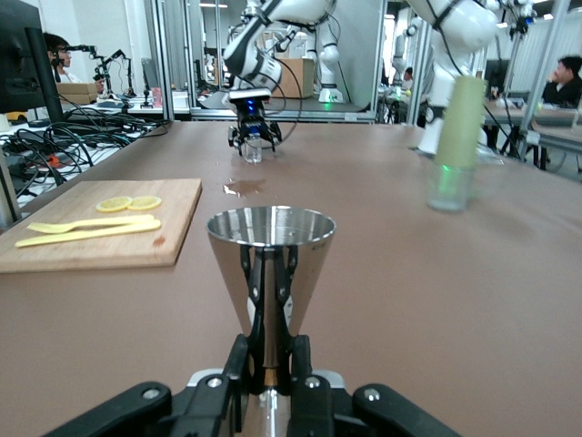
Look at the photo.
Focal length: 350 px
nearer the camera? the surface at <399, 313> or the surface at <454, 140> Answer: The surface at <399, 313>
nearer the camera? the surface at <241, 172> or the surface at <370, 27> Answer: The surface at <241, 172>
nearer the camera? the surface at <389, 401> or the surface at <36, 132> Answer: The surface at <389, 401>
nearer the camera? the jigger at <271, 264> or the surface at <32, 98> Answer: The jigger at <271, 264>
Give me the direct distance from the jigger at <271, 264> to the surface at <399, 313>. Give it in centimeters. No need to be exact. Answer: 30 centimeters
